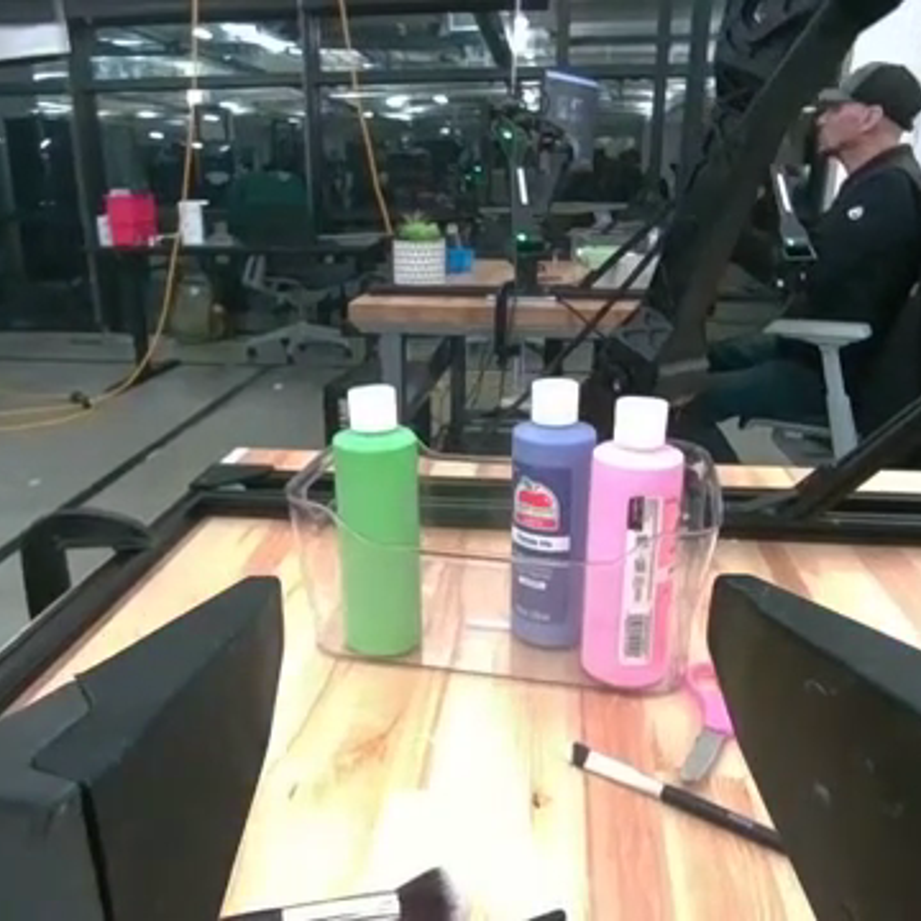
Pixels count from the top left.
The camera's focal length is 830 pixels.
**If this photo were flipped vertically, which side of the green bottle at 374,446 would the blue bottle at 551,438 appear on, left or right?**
right

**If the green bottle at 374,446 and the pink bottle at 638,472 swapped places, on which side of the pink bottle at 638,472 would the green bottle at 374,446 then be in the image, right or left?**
right

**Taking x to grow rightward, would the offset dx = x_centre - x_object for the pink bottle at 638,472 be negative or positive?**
negative

